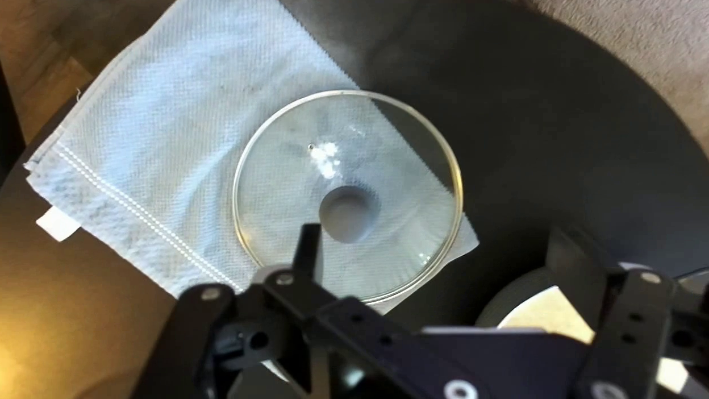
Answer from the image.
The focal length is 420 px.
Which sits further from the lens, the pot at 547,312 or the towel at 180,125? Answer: the pot
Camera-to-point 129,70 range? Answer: roughly 17.6 inches
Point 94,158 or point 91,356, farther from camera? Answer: point 91,356
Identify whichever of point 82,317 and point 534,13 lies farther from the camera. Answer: point 82,317
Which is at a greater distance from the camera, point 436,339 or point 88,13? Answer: point 88,13
